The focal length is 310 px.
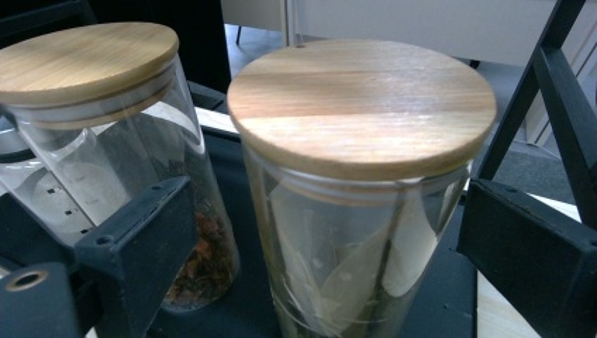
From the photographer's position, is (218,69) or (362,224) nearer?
(362,224)

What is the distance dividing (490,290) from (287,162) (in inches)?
8.47

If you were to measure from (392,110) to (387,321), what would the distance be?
8.2 cm

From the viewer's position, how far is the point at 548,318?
67 millimetres

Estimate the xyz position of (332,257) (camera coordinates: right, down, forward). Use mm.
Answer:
(10, 24, 83)

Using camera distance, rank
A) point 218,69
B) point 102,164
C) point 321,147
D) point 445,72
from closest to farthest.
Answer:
point 321,147 < point 445,72 < point 102,164 < point 218,69

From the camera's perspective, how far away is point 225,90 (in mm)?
1293

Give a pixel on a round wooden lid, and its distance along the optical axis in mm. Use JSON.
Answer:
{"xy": [362, 104], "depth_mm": 73}

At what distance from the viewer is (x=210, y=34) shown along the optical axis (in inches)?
44.68

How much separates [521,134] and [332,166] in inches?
65.62

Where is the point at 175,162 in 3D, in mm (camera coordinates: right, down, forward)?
(-53, -3, 132)

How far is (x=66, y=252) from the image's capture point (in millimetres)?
230

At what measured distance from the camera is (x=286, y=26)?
1.481 m

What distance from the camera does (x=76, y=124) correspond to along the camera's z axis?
0.333 feet

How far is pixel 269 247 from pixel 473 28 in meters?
1.380

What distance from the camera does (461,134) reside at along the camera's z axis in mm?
63

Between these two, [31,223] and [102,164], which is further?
[31,223]

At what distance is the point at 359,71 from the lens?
0.087 m
